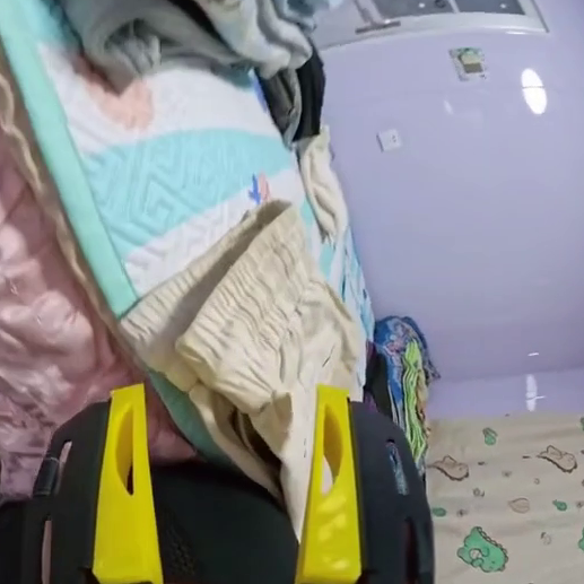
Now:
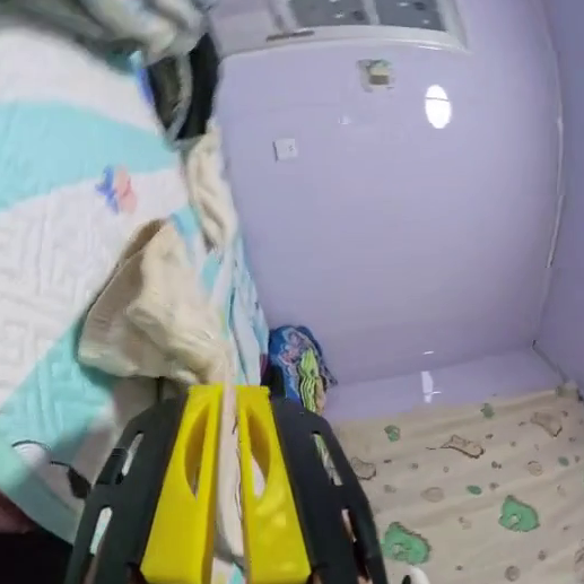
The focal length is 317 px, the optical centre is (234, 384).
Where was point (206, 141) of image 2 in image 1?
[318, 140]
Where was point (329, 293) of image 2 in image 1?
[436, 285]
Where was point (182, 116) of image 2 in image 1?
[296, 120]
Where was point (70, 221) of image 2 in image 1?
[236, 222]
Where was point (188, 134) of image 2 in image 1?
[302, 135]
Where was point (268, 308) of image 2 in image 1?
[375, 297]
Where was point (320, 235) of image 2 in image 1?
[427, 226]
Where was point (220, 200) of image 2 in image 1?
[332, 193]
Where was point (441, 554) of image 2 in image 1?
[516, 567]
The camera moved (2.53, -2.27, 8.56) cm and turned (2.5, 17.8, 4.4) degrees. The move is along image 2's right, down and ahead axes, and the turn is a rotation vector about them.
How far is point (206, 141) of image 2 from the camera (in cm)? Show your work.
Match in image 1: (318, 140)
Lens distortion: too large to triangulate
Depth ≈ 66.1 cm
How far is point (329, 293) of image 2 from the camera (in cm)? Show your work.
Match in image 1: (436, 285)
Lens distortion: too large to triangulate
Depth ≈ 221.9 cm
